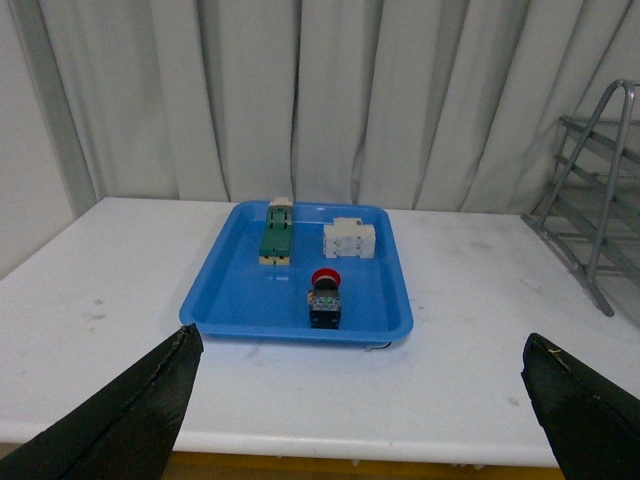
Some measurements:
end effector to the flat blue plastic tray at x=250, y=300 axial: 32.9 cm
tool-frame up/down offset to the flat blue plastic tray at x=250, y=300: 24.5 cm down
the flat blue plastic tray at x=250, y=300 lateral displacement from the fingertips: 9.6 cm to the left
